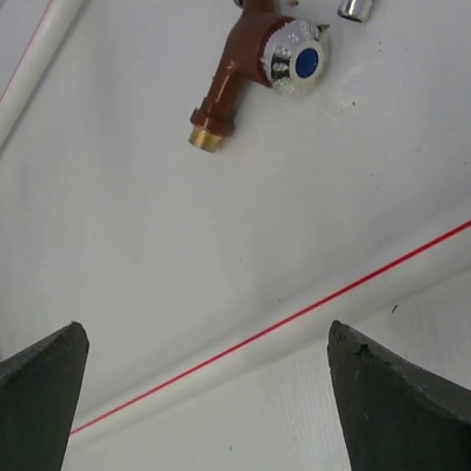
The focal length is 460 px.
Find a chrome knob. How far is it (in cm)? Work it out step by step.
Pixel: (293, 59)
Edge pixels: (286, 24), (302, 93)
Apparent size = √((302 − 286)² + (93 − 24)²) = 71 px
Actual size ≈ 3.5 cm
Depth = focal length × actual size ÷ apparent size = 460 × 3.5 ÷ 71 = 22.7 cm
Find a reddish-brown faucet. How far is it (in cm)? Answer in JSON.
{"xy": [244, 57], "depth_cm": 25.9}
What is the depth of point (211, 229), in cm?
31.7
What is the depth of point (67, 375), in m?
0.128
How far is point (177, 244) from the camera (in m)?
0.342
